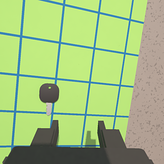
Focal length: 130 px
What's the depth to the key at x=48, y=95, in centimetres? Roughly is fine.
18 centimetres or so.
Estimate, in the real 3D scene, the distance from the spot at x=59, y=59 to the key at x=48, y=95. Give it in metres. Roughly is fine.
Just about 0.05 metres.
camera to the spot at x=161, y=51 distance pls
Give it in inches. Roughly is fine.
It's about 9 inches away.
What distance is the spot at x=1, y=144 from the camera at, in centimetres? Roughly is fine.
Roughly 18 centimetres from the viewpoint.
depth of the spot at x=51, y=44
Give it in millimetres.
Its depth is about 179 millimetres.
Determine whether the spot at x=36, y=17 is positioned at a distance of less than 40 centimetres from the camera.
Yep
